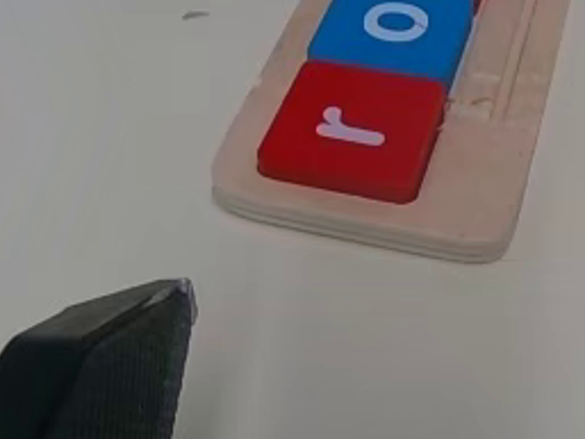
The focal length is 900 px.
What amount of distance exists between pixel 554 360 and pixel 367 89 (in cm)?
7.2

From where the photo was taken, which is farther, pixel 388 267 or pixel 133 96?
pixel 133 96

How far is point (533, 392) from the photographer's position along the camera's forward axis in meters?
0.16

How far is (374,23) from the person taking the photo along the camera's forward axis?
213 mm

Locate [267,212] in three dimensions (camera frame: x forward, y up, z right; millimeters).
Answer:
(189, 1, -5)

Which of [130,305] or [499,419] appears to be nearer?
[130,305]

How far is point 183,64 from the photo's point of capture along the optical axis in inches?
8.79

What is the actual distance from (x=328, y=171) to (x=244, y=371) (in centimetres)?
4.4

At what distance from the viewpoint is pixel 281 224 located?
0.19 meters

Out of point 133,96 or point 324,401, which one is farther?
point 133,96

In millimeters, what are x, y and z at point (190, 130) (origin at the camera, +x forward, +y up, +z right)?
(209, 20, -22)

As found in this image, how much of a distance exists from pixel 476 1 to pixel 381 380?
0.340ft

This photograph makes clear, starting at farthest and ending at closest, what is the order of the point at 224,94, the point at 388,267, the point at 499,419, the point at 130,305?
the point at 224,94 → the point at 388,267 → the point at 499,419 → the point at 130,305

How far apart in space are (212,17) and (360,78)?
52 millimetres

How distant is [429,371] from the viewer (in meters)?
0.16

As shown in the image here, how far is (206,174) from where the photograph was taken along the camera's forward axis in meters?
0.20

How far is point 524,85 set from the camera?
0.20 meters

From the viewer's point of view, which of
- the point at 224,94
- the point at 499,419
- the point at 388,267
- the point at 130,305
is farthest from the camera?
the point at 224,94

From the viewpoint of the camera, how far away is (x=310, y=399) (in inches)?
6.44

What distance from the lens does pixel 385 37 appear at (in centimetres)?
20.9

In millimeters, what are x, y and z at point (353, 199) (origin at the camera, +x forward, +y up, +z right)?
(186, 4, 13)
